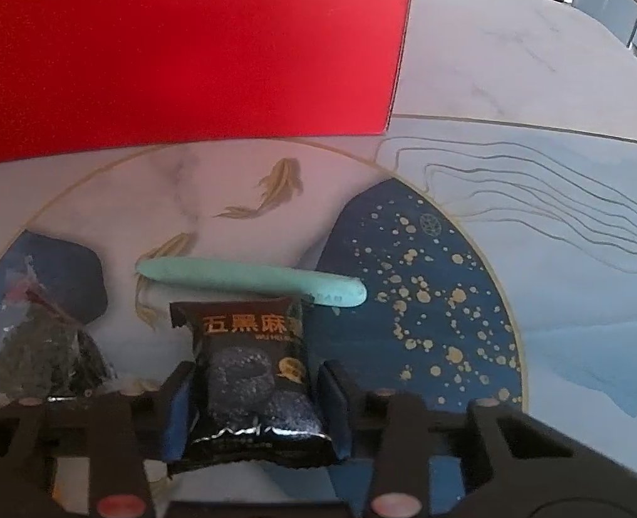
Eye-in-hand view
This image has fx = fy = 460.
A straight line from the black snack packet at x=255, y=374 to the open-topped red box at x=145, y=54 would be 0.155 m long.
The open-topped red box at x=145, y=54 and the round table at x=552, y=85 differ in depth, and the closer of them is the open-topped red box.
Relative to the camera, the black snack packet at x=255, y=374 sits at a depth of 0.123 m.
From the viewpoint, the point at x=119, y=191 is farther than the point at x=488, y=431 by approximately 0.142 m.
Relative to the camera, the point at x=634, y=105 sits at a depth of 0.324 m.
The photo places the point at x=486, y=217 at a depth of 0.226 m.
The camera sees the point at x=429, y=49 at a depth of 0.325 m.
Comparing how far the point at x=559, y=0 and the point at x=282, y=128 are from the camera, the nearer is the point at x=282, y=128.
